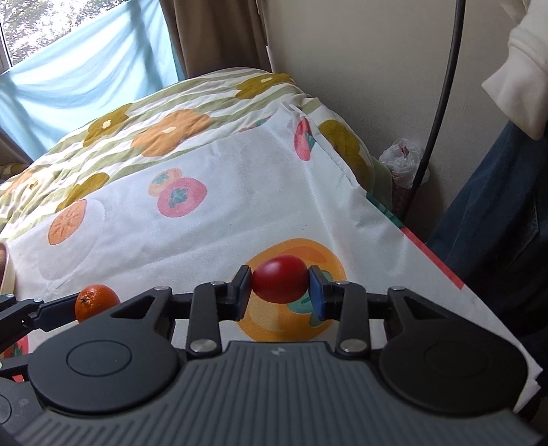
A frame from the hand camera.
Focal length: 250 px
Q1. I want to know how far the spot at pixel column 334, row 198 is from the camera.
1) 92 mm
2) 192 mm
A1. 2

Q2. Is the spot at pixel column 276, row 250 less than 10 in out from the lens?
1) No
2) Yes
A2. 2

